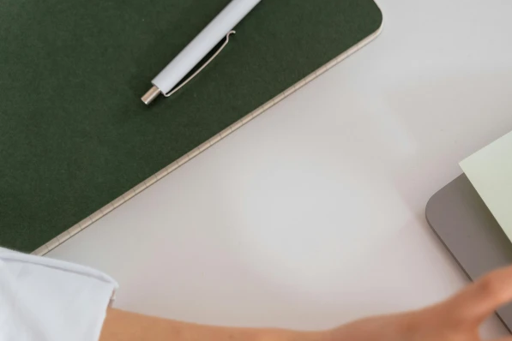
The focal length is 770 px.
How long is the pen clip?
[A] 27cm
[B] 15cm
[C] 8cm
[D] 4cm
[D] 4cm
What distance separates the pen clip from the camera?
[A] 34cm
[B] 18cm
[A] 34cm
